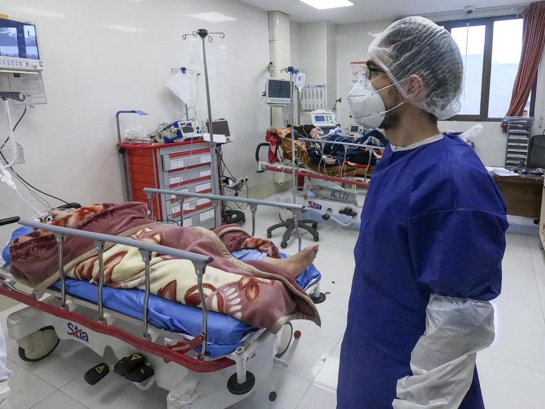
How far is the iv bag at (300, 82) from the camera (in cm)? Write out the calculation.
Endpoints: (301, 72), (299, 91)
Physical span ≈ 22.8 cm
Span in the image = √((301 − 299)² + (91 − 72)²) = 19 px
Focal length ≈ 380 px
Distance from the camera = focal length × physical span / span in the image = 380 × 22.8 / 19 = 456.0 cm
